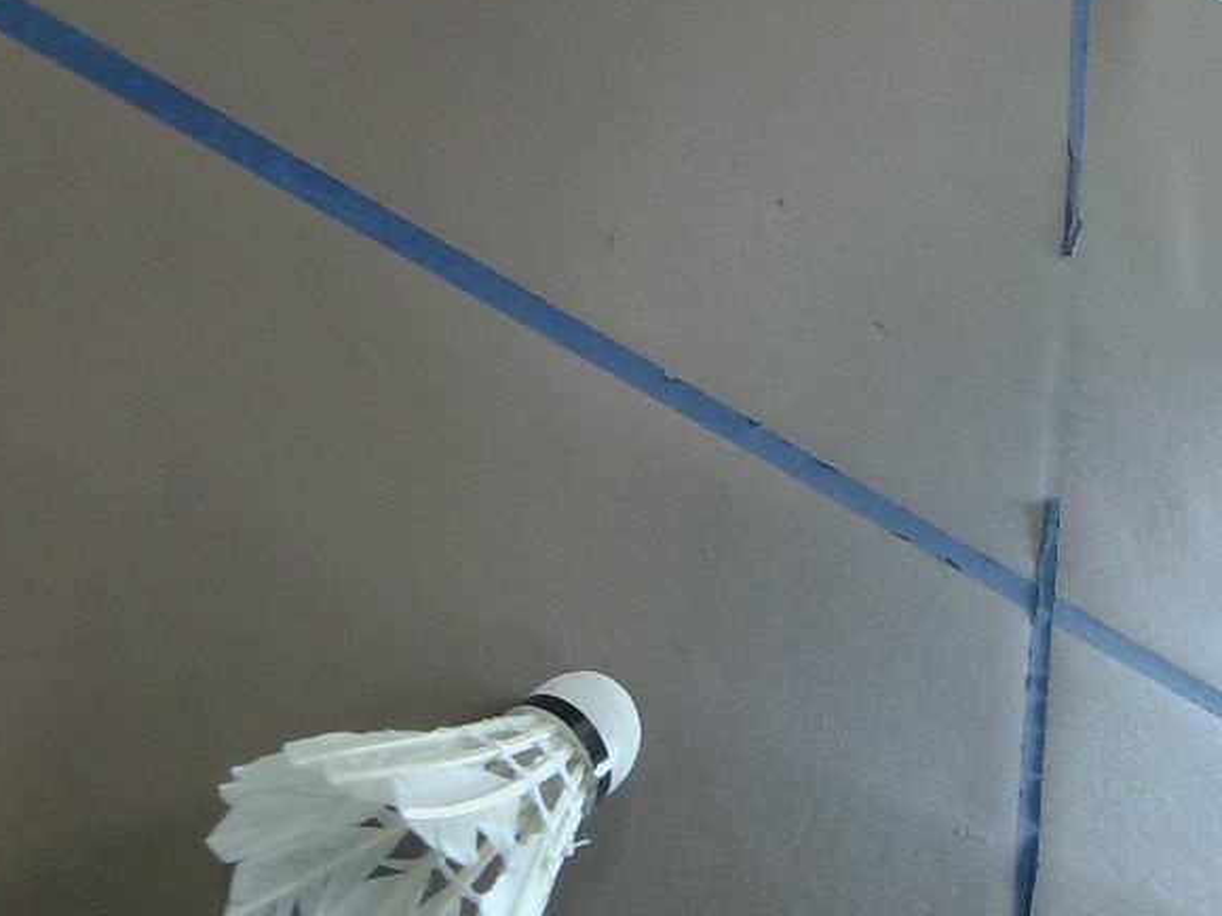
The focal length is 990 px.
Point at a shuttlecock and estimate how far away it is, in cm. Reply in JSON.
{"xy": [423, 811], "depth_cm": 15.6}
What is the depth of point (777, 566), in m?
0.28
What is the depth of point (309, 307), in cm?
22.9
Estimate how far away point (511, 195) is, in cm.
26.7
